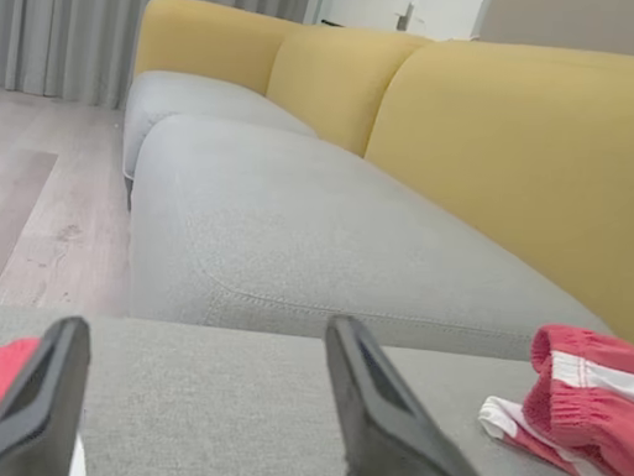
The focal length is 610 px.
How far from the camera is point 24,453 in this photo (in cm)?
6.9

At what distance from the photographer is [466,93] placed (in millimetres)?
1354

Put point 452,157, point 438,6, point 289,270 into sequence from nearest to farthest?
point 289,270 < point 452,157 < point 438,6

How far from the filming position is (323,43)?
7.305ft

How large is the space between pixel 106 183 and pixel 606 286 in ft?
5.221

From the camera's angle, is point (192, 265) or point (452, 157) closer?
point (192, 265)

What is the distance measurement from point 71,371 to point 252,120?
165.7 centimetres

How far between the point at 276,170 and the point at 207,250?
15.22 inches

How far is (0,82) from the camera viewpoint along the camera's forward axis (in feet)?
10.737

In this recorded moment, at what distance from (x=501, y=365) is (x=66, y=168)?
1.865 meters

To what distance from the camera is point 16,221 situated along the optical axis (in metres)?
1.469

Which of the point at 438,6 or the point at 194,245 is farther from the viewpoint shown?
the point at 438,6

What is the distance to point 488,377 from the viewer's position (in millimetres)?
470

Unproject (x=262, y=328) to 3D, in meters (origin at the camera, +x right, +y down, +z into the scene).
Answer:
(-0.054, 0.091, 0.601)

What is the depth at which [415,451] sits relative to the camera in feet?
0.238

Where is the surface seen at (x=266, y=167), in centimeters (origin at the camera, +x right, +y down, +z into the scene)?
(-8.8, -11.9, 104.5)

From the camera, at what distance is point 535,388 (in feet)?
1.166

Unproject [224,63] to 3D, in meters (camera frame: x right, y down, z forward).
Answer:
(-0.420, -0.783, 2.755)

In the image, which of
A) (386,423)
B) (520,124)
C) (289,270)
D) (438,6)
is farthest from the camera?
(438,6)

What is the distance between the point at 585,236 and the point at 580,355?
2.159 feet

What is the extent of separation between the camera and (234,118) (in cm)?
165.7

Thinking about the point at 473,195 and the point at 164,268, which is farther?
the point at 473,195

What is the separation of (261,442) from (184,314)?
34.5cm
